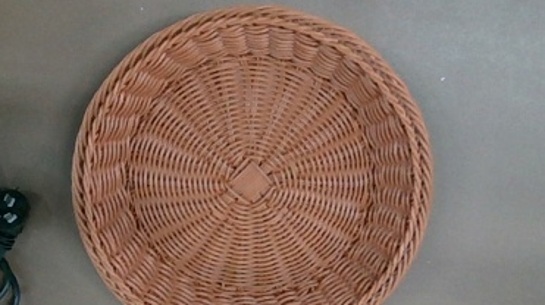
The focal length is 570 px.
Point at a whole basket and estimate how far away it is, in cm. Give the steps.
Pixel: (254, 157)
Endpoints: (74, 180), (431, 180)
Span in pixels = 431 - 74 = 357 px
Physical span: about 29.1 cm
Depth = focal length * physical span / span in pixels = 570 * 29.1 / 357 = 46.5 cm
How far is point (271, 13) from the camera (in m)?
0.434
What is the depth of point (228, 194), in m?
0.509
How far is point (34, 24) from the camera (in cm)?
49.3
